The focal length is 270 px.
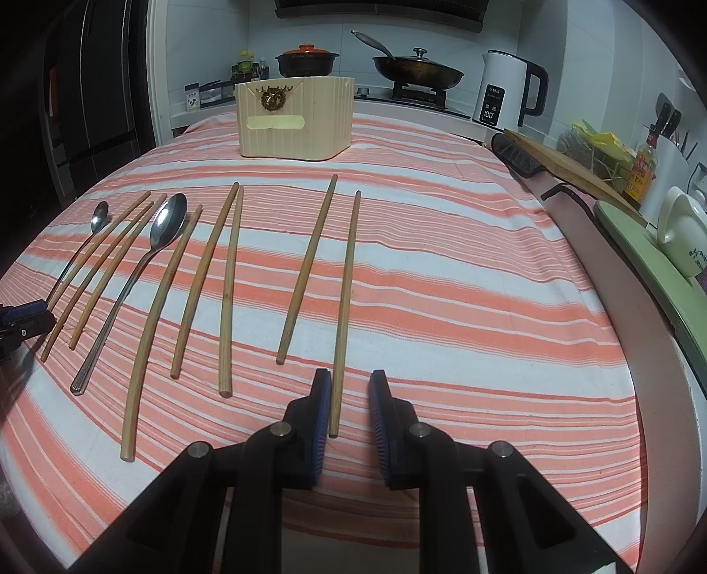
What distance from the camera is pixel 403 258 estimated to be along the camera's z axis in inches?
7.62

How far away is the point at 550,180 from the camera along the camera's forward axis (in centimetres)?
25.6

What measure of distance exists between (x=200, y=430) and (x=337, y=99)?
0.392 m

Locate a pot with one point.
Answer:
(308,60)

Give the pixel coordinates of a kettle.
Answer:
[508, 91]

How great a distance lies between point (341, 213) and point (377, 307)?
0.112 meters

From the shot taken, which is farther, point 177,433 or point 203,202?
point 203,202

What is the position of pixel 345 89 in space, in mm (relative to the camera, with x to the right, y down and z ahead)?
(-4, -308, 297)

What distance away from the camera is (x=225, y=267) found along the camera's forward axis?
17.9 cm

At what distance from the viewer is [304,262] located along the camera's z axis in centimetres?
18.4

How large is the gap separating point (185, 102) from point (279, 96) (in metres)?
0.806

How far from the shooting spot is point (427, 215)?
0.792ft

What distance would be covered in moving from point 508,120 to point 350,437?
0.782m

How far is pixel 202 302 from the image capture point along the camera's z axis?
0.155 m

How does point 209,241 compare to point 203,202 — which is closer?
point 209,241

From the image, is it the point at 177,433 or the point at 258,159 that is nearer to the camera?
the point at 177,433

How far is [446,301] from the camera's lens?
6.55 inches

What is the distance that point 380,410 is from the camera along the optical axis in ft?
0.311

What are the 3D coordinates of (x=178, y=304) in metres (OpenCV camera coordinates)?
(-0.111, 0.000, 0.152)
